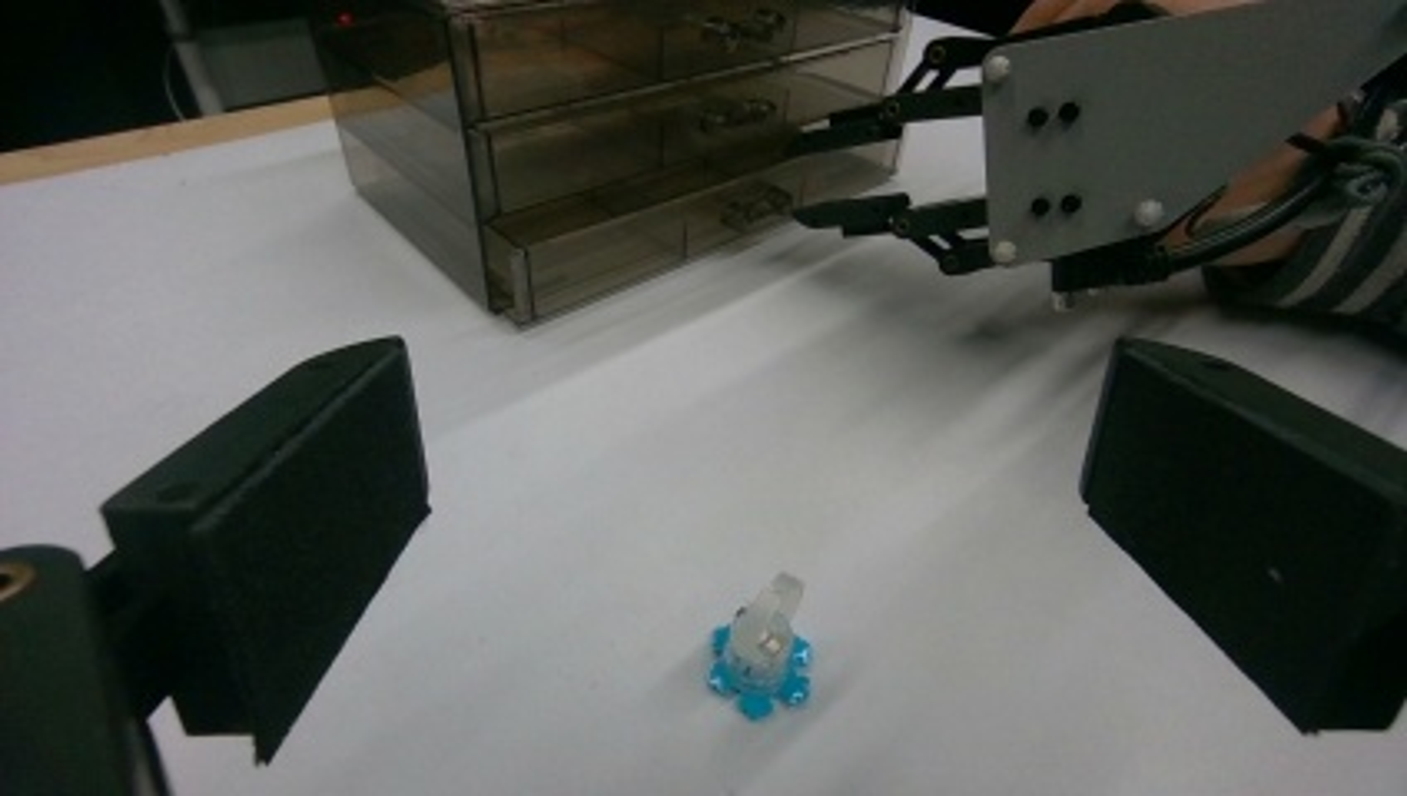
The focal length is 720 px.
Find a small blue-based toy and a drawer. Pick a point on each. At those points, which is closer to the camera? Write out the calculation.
Small blue-based toy: at (758, 651), depth ≈ 15.6 cm
Drawer: at (549, 157), depth ≈ 25.2 cm
Comparison: 15.6 < 25.2
Closer to the camera: small blue-based toy
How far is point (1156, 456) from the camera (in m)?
0.084
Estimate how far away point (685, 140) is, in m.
0.289
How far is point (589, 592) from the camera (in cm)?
18.5
